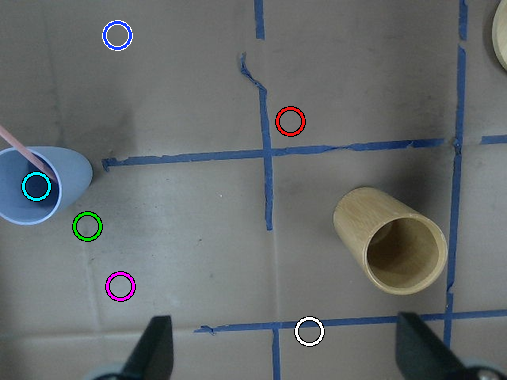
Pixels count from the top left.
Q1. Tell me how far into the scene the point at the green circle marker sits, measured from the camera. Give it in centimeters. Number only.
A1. 47.8

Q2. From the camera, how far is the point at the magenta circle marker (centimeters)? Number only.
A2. 49.5

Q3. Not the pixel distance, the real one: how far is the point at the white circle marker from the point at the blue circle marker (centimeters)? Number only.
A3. 45.2

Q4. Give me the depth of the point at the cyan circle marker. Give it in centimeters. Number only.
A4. 42.3

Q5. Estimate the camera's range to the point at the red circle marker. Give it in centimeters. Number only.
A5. 44.8

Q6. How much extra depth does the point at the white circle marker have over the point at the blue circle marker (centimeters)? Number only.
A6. 7.7

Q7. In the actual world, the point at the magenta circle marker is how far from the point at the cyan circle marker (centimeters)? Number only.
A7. 16.9

